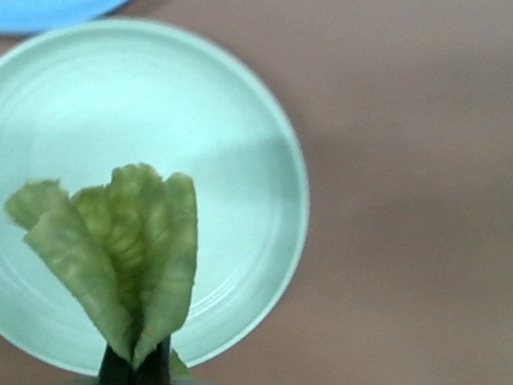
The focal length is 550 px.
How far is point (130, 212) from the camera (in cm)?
16.3
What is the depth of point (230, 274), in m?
0.31
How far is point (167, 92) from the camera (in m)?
0.29
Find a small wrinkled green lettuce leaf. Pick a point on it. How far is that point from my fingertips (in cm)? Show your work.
Where the fingertips would meet: pixel (140, 350), depth ≈ 16.4 cm
Small wrinkled green lettuce leaf: pixel (119, 241), depth ≈ 15.8 cm
Forward = object depth − fingertip depth = 15.8 − 16.4 = -0.6 cm
Right of the fingertips ≈ -0.6 cm
Down from the fingertips ≈ -3.4 cm
Total distance = √(forward² + right² + down²) = √((-0.6)² + (-0.6)² + (-3.4)²) = 3.5 cm
